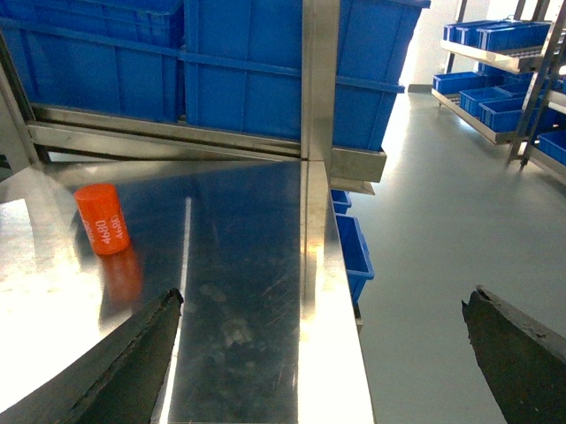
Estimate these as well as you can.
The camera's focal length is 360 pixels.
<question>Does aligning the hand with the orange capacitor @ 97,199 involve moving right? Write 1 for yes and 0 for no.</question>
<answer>0</answer>
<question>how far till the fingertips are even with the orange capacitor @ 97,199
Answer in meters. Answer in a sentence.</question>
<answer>In the pointing direction, the distance still to close between the jaws and the orange capacitor @ 97,199 is 0.301 meters.</answer>
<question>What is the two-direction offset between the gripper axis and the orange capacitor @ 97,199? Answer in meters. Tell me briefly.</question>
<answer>Go 0.242 meters left and 0.122 meters down.</answer>
